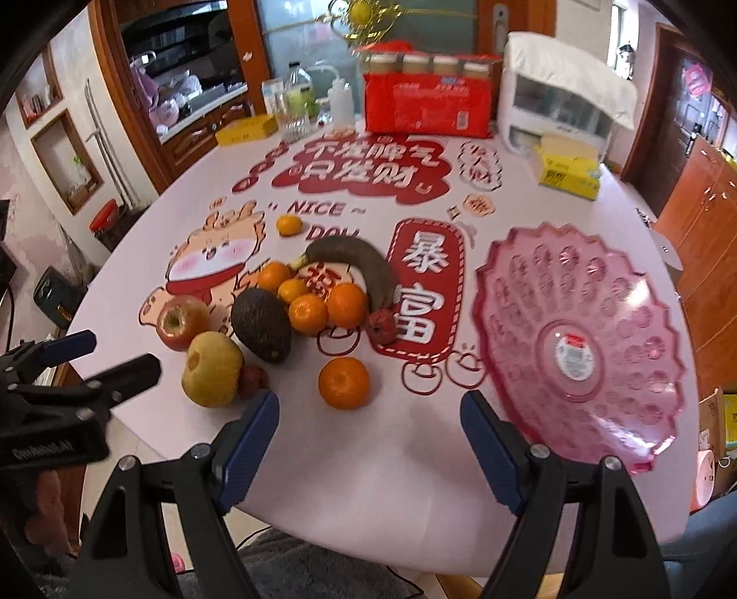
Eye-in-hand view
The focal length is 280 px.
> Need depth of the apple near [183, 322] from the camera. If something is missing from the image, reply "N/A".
That's 25.3 cm.
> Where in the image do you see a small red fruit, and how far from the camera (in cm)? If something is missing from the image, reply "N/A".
[381, 326], 25.9 cm
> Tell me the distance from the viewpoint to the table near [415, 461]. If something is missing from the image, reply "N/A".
The table near [415, 461] sits about 21.7 cm away.
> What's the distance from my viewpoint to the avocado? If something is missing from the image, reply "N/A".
I'd estimate 24.5 cm.
